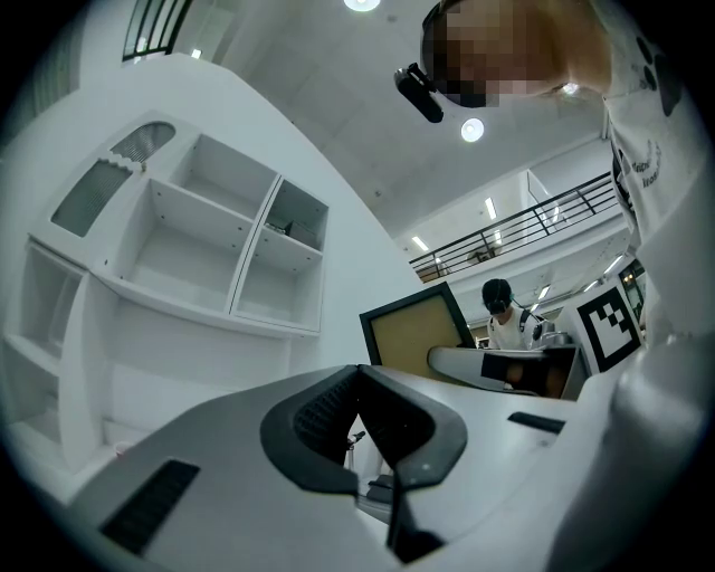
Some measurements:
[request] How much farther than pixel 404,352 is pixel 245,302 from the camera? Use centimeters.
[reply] My estimate is 46.3 centimeters.
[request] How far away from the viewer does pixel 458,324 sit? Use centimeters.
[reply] Somewhere near 16.1 centimeters.
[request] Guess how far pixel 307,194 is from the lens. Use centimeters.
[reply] Approximately 76.4 centimeters.
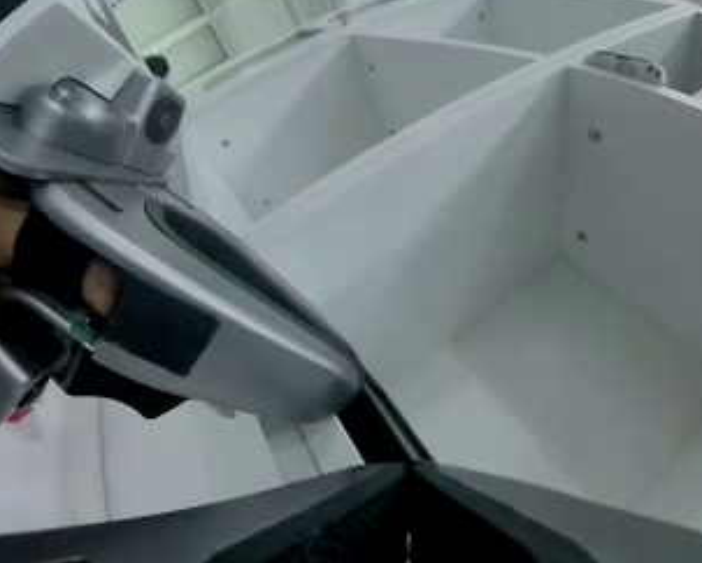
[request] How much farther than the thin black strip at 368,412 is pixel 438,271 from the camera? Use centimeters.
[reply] My estimate is 20.1 centimeters.
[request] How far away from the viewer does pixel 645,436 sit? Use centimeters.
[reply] Somewhere near 25.1 centimeters.
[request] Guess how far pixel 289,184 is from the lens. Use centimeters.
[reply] Approximately 68.4 centimeters.
